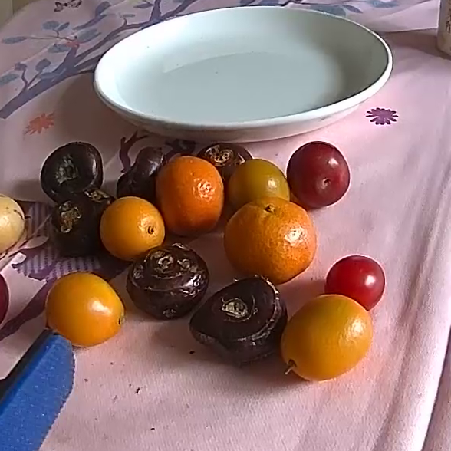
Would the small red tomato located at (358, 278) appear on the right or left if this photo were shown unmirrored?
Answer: right
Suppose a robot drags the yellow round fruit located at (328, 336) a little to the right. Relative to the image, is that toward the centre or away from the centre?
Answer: away from the centre
